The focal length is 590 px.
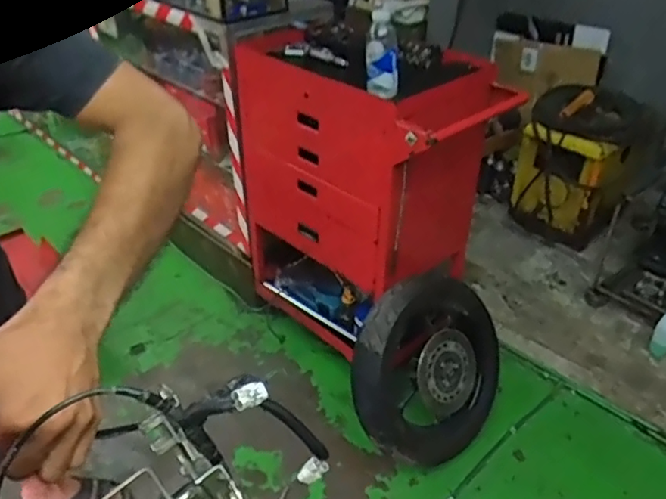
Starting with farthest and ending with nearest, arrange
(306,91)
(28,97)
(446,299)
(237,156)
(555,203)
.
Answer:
(555,203), (237,156), (446,299), (306,91), (28,97)

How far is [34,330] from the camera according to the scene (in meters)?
0.423

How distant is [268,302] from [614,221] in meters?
1.148

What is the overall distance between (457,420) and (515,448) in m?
0.196

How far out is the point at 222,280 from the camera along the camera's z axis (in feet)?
7.064

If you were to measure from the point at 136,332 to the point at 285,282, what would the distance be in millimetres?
551

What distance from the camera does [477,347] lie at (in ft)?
5.524

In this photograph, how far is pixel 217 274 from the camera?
2.204 metres

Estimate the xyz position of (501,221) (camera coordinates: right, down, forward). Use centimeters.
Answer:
(64.8, -10.6, 228.2)

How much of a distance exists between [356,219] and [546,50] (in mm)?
1064

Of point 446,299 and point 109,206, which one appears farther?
point 446,299

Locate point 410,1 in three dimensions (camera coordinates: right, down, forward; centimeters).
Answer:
(30.0, -95.8, 229.3)

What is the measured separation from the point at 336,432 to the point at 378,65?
1031 millimetres

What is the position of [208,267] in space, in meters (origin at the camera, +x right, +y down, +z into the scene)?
(-0.472, 0.067, 2.248)

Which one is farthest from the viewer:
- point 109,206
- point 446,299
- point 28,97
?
point 446,299

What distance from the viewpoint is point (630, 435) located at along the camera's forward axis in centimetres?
173.2

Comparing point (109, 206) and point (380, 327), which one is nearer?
point (109, 206)

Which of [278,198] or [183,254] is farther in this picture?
[183,254]

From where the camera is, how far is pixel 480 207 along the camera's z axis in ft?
7.538

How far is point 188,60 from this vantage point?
6.217 ft

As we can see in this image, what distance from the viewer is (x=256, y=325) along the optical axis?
2064mm

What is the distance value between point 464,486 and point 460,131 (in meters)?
0.953

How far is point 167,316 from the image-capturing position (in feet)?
6.935
